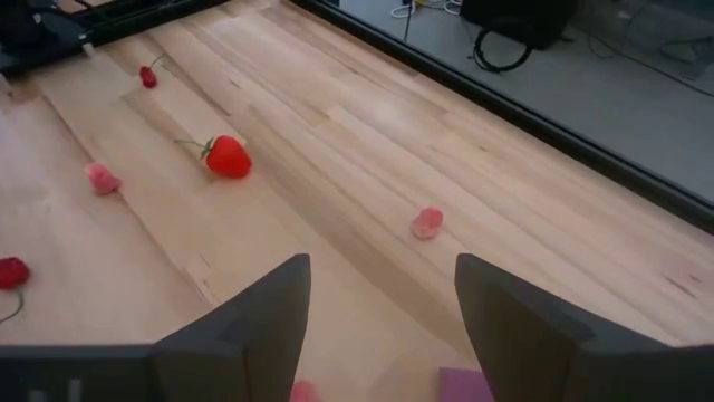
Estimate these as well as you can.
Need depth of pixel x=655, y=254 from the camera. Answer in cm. 33.6
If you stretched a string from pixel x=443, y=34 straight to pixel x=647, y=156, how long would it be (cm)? 126.9
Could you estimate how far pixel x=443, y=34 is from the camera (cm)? 219.3
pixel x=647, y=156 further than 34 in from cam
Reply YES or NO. YES.
